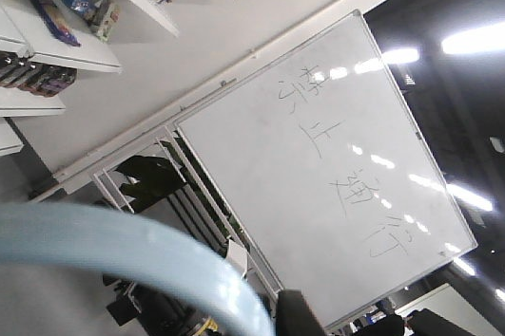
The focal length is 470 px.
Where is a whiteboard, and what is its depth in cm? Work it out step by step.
Pixel: (315, 169)
Endpoints: (266, 68), (402, 285)
Size in pixels = sqrt((402 - 266)^2 + (285 - 68)^2) = 256 px
True size: about 116.0 cm
Distance = focal length * true size / size in pixels = 470 * 116.0 / 256 = 213.0 cm
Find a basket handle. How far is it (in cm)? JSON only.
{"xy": [126, 249], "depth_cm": 7.0}
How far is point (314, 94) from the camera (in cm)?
198.8
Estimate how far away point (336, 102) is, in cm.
200.3
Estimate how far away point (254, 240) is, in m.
2.10
